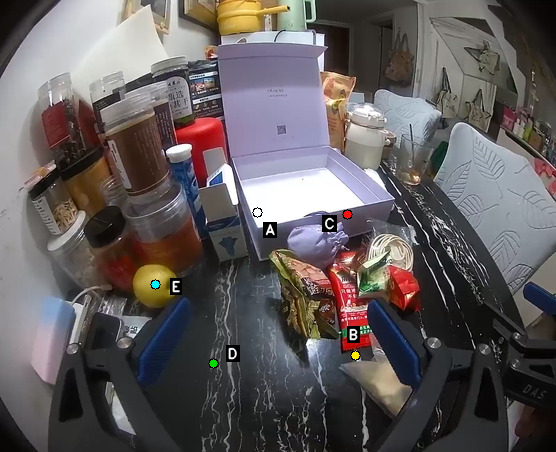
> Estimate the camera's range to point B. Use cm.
19.0 cm
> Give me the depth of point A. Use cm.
35.4 cm
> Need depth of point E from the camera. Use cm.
20.5 cm
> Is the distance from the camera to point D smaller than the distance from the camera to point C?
yep
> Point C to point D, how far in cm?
24.8 cm
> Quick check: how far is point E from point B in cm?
23.1 cm
